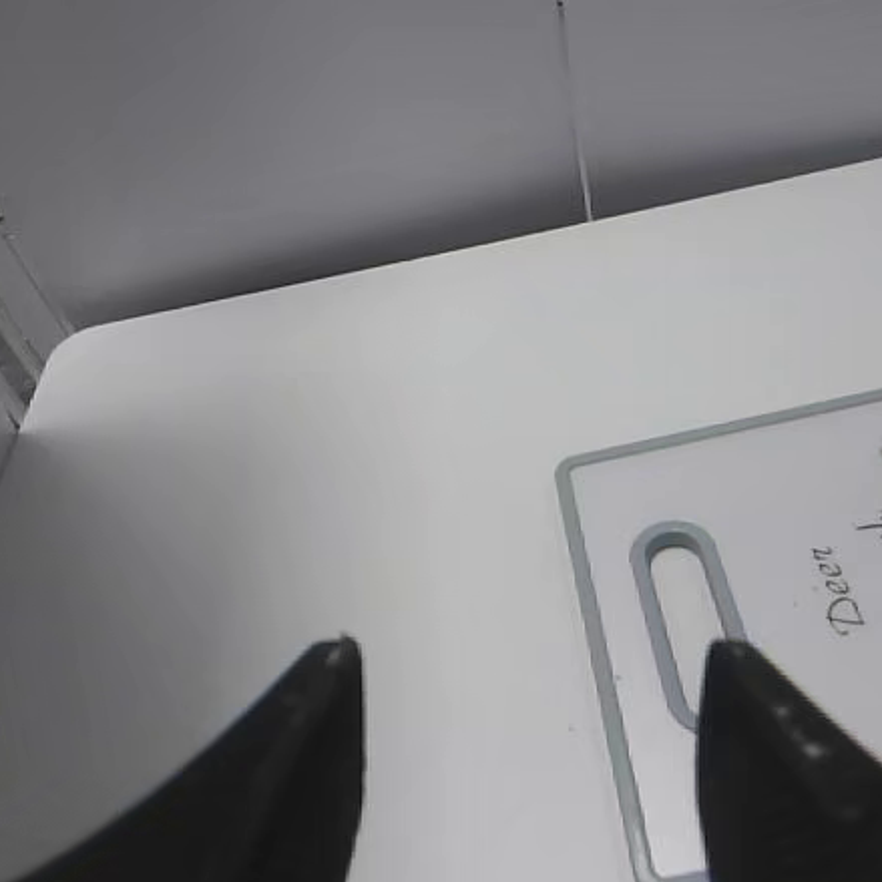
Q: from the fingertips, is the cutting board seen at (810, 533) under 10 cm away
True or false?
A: false
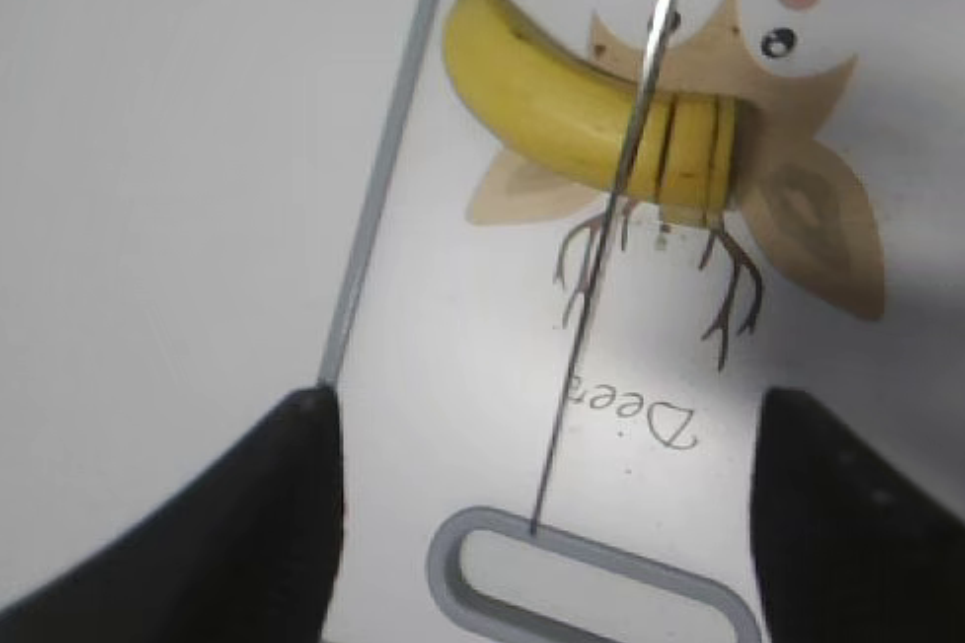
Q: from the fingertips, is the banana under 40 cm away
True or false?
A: true
